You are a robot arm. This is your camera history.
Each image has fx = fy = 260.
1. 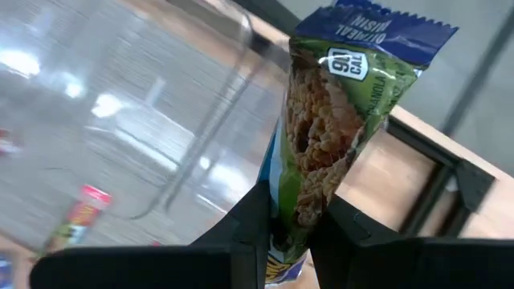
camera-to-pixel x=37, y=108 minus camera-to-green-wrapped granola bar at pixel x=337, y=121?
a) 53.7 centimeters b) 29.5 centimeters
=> b)
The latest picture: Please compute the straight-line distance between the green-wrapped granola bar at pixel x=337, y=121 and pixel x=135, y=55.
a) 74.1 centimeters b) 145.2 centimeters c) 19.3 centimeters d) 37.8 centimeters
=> d)
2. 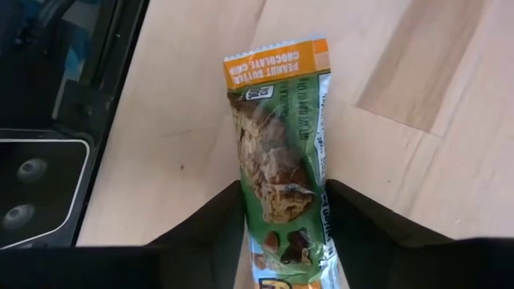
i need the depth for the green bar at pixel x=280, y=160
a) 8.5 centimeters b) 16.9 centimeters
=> a)
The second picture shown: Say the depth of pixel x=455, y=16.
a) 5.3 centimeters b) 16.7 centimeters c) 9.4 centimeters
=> c)
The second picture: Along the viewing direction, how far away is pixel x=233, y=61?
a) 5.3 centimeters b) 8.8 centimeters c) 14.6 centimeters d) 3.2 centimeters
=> b)
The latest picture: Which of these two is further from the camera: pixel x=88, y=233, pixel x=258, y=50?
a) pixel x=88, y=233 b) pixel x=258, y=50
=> a)
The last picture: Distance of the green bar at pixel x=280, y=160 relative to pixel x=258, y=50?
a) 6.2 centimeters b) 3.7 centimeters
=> b)
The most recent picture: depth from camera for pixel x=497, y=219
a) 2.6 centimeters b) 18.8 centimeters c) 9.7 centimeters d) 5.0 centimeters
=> c)
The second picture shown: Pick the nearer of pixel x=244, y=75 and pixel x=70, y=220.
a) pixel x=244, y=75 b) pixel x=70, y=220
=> a)
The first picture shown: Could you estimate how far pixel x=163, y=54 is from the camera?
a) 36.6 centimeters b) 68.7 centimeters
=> a)
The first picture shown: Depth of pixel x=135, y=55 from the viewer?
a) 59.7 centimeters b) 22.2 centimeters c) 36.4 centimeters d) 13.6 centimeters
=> c)
